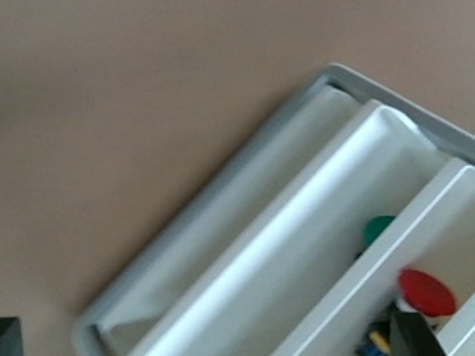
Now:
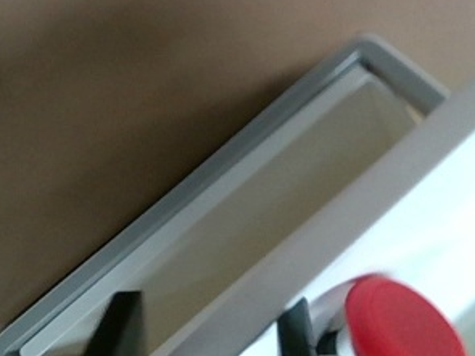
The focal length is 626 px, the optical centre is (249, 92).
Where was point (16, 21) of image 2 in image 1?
[77, 59]
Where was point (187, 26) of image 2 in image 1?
[190, 59]
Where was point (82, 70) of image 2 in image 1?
[122, 93]
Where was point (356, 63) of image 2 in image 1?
[325, 84]
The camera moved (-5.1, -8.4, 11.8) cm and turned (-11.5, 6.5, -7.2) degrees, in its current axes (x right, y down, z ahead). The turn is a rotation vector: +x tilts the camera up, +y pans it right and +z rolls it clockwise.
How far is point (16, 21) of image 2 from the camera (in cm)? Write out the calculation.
Match in image 1: (77, 59)
Lens distortion: small
Without the rotation = (77, 59) rotated by (11.5, -6.5, 7.2) degrees = (4, -102)
Disparity in y = -102 - 21 = -123 px
Pixels from centre = -102 - 92 = -194 px
Depth = (focal length × move down - pixels from centre × move ahead) / disparity = (626 × (-8.4) - (-194) × 11.8) / (-123) = (-5258.4 - (-2289.2)) / (-123) = -2969.2 / (-123) = 24.1 cm
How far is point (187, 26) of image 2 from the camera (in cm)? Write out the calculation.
Match in image 1: (190, 59)
Lens distortion: small
Without the rotation = (190, 59) rotated by (11.5, -6.5, 7.2) degrees = (127, -84)
Disparity in y = -84 - 26 = -110 px
Pixels from centre = -84 - 92 = -176 px
Depth = (focal length × move down - pixels from centre × move ahead) / disparity = (626 × (-8.4) - (-176) × 11.8) / (-110) = (-5258.4 - (-2076.8)) / (-110) = -3181.6 / (-110) = 28.9 cm
